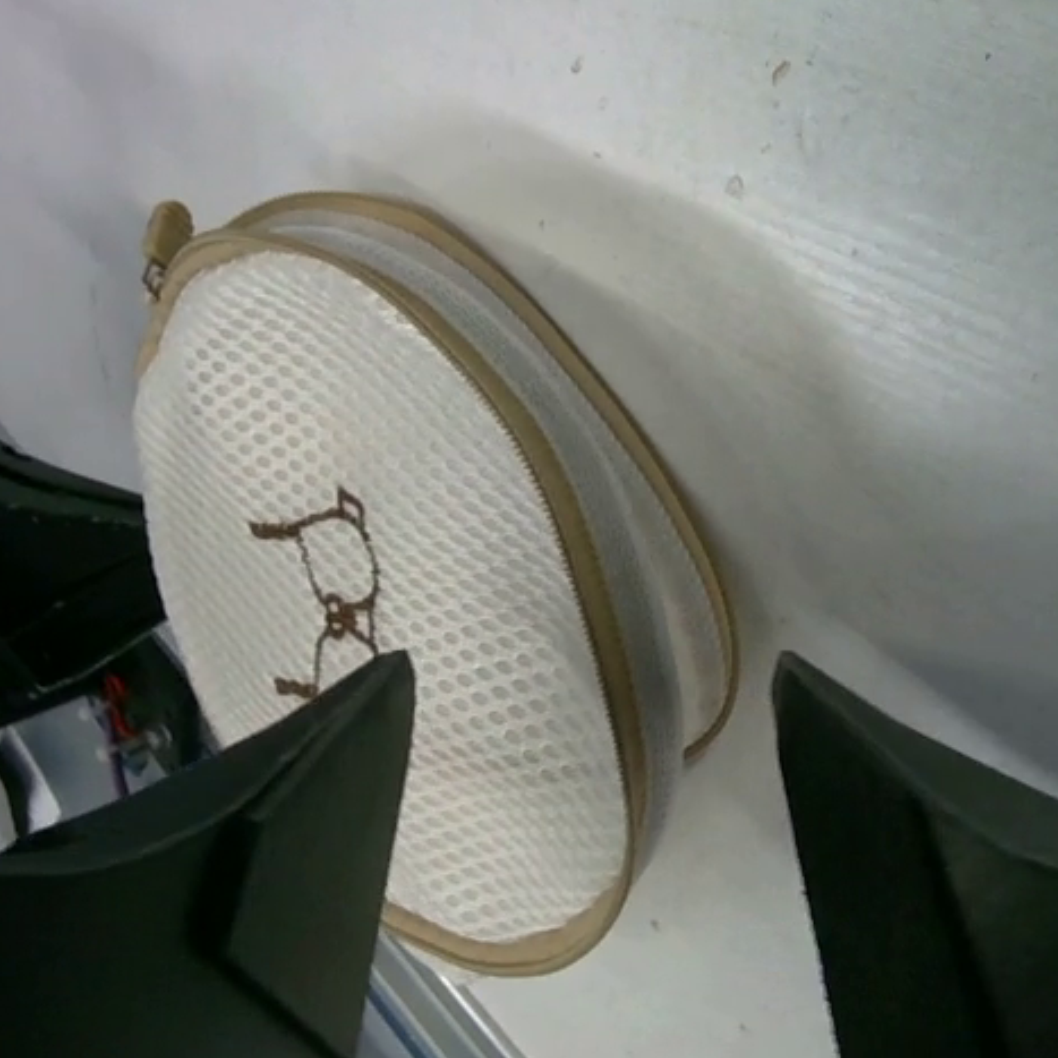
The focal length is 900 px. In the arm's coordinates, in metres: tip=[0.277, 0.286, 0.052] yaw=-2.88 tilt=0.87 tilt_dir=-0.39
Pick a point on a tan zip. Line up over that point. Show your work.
Tan zip: pixel (538, 472)
Spot straight below the gripper: (587, 644)
Offset right in the picture ≈ -0.005 m
Offset up in the picture ≈ 0.030 m
Picture right, in the arm's axes = (cos(yaw), sin(yaw)) = (cos(-2.88), sin(-2.88)) = (-0.966, -0.259)
Picture up, in the arm's axes = (-sin(yaw), cos(yaw)) = (0.259, -0.966)
Move = offset right * picture right + offset up * picture up = -0.005 * (-0.966, -0.259) + 0.030 * (0.259, -0.966) = (0.013, -0.028) m
New position = tip + move = (0.277, 0.286) + (0.013, -0.028) = (0.290, 0.258) m
Distance to move = sqrt(0.013^2 + (-0.028)^2) = 0.031 m
Lined up to begin with (within 0.02 m)? 0.031 >= 0.02, so no
